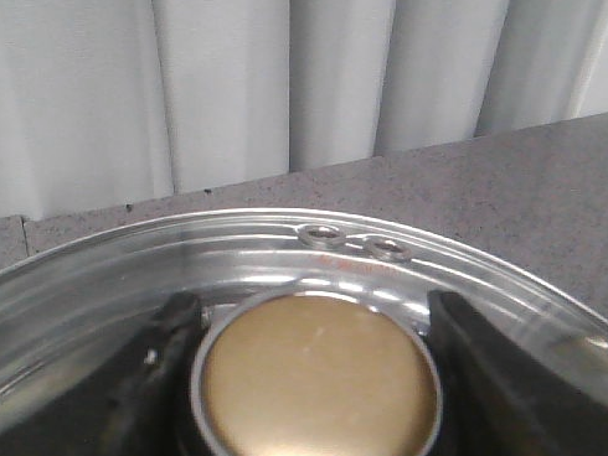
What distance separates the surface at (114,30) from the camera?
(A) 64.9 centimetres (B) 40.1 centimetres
B
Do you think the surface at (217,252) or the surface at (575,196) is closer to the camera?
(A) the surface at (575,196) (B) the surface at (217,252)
B
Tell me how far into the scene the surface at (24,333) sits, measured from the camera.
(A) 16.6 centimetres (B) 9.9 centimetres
A
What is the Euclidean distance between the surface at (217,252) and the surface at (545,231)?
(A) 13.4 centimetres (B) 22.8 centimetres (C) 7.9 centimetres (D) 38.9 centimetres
D
